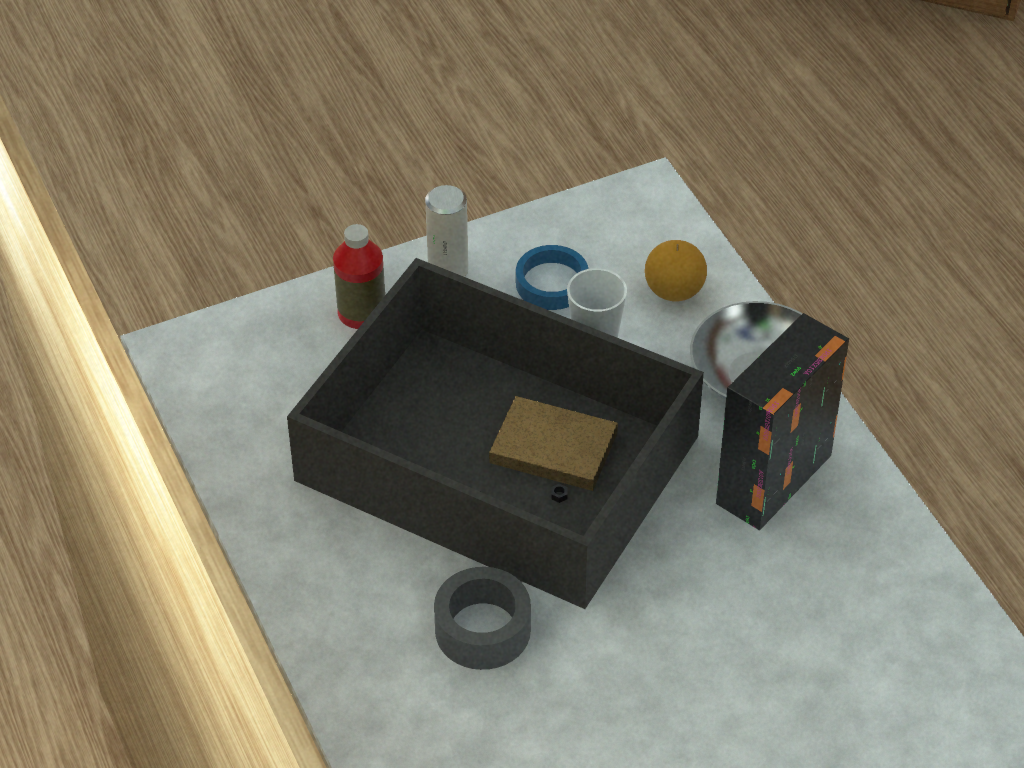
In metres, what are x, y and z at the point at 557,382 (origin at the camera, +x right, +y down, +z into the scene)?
(0.057, -0.002, 2.961)

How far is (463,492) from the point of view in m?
2.699

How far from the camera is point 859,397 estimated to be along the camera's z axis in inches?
155.37

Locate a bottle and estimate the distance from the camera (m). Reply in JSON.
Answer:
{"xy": [358, 276], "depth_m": 2.960}

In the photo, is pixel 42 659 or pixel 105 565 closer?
pixel 105 565

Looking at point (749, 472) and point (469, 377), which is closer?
point (749, 472)

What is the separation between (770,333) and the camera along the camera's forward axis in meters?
3.006

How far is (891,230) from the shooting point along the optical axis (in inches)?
165.73

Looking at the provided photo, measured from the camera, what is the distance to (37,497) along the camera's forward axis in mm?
3809

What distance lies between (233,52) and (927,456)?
1586 millimetres

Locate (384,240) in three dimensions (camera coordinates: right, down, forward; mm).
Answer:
(-227, -256, 4196)

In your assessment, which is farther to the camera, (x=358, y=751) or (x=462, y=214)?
(x=462, y=214)

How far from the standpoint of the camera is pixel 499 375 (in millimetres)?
2975

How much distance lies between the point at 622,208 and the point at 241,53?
5.133ft

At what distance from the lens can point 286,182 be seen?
14.096 feet

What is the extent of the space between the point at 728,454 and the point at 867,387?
1.253m

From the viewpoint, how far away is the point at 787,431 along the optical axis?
2.718 meters

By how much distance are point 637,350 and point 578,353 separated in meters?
0.089
